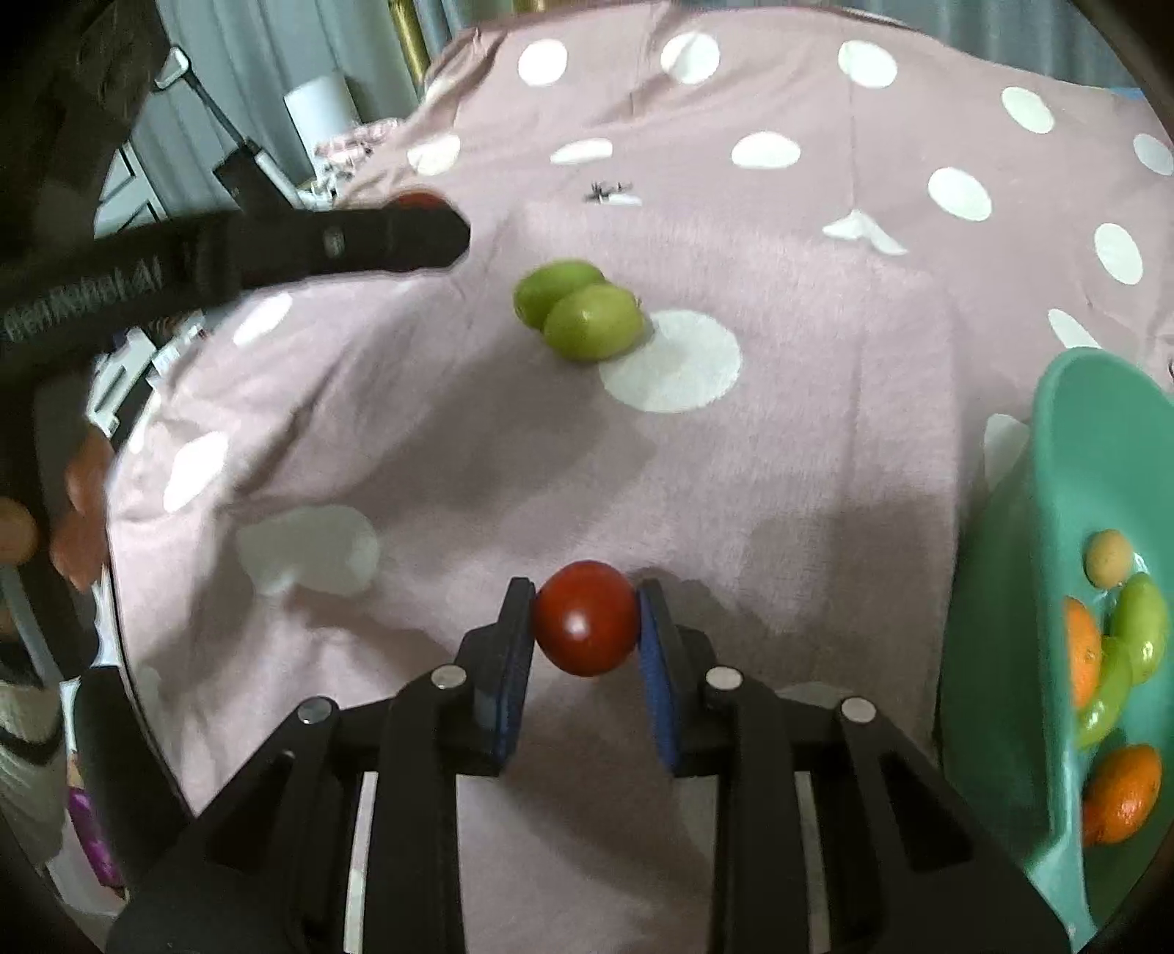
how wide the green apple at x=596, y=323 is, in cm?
4.6 cm

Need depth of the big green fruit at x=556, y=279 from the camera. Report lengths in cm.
21.0 cm

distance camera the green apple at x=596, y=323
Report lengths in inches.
7.6 in

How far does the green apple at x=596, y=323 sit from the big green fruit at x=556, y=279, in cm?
4.0 cm

